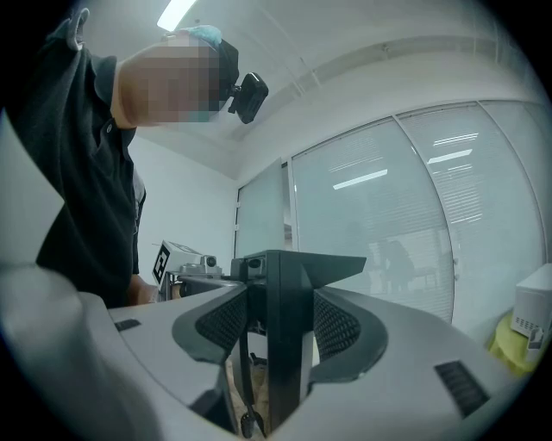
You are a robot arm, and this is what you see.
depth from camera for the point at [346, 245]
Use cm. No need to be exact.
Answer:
Approximately 85 centimeters.
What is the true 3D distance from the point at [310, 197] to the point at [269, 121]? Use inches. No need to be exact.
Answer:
Somewhere around 67 inches.
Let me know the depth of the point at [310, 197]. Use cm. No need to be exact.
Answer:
It's roughly 113 centimeters from the lens.
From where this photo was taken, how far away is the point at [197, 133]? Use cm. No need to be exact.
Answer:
It's roughly 167 centimeters from the lens.
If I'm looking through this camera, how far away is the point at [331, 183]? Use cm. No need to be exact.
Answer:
103 centimeters, roughly.
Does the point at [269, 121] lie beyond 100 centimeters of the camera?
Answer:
Yep.
